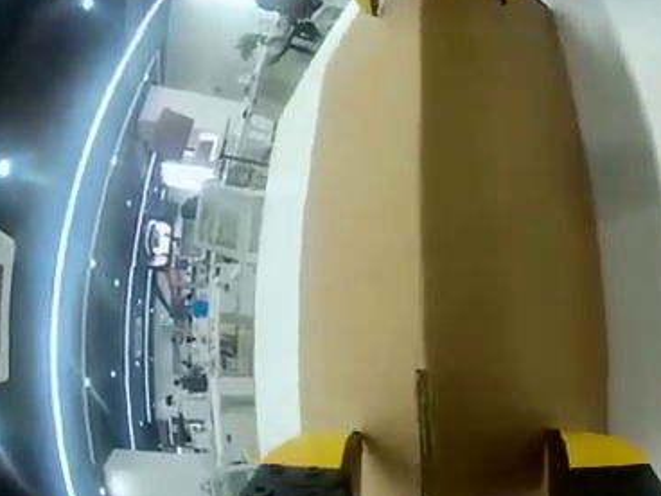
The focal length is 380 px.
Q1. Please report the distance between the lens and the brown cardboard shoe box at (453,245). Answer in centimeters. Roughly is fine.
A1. 11 centimeters

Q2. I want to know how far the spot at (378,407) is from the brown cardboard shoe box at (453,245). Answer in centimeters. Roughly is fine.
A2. 6 centimeters

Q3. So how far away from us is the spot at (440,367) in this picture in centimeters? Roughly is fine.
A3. 10 centimeters

